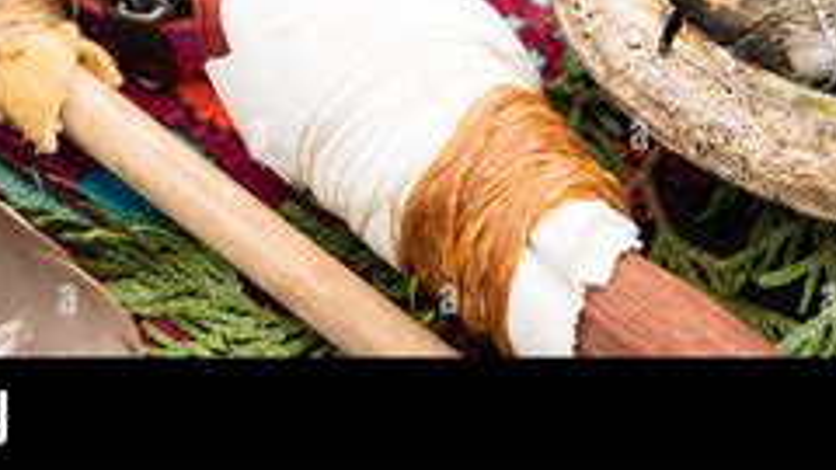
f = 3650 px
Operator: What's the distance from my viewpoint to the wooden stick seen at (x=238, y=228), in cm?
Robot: 66.4 centimeters.
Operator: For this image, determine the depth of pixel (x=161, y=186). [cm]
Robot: 67.2 centimeters.
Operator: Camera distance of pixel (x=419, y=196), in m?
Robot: 0.656 meters.
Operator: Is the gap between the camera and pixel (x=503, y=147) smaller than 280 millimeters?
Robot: No.
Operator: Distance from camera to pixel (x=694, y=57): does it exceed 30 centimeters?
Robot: Yes.
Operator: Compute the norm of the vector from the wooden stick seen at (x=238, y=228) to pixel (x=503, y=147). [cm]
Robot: 5.2 centimeters.
